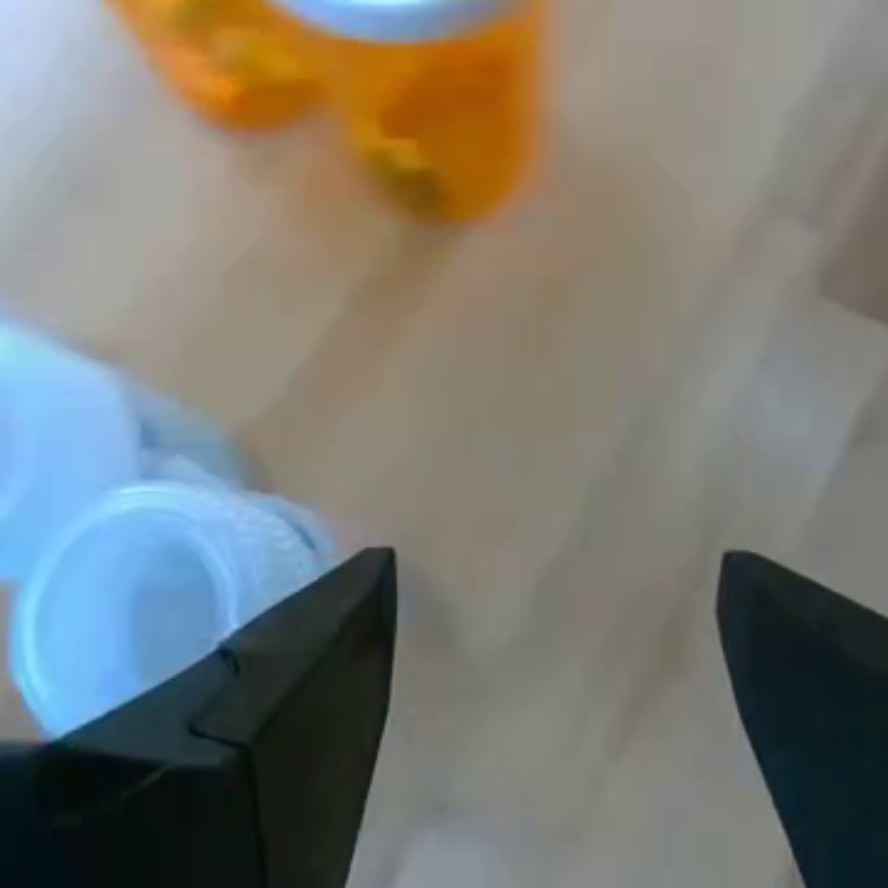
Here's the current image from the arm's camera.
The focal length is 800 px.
Please give the horizontal and the vertical move that line up the jaws with the orange bottle at <218, 40>.
2.6 inches left and 3.1 inches up to line up with the orange bottle at <218, 40>.
Along the direction of approach, how far does the orange bottle at <218, 40> lie ahead of the tips?
Looks like 2.9 inches.
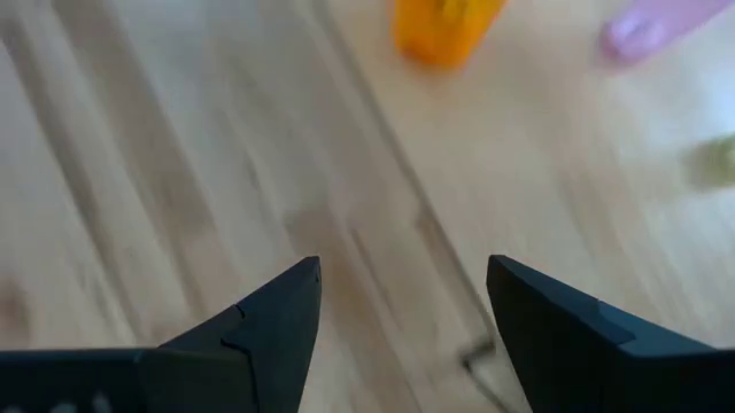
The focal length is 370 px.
Please give the horizontal and the vertical move that line up the jaws with the orange bottle.
0.6 inches right and 2.8 inches up to line up with the orange bottle.
Along the direction of approach, how far does the orange bottle lie ahead of the tips?
Looks like 2.7 inches.
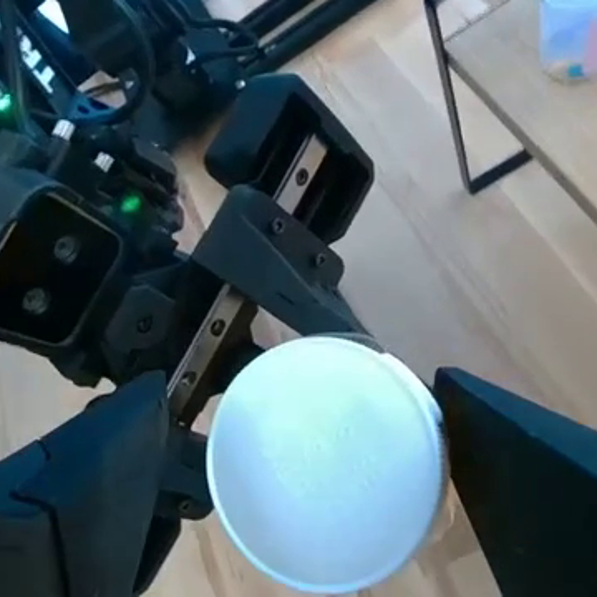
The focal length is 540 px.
Please give the horizontal and the vertical move that line up the jaws with the white cap at <324, 458>.
0.1 inches right and 0.2 inches down to line up with the white cap at <324, 458>.
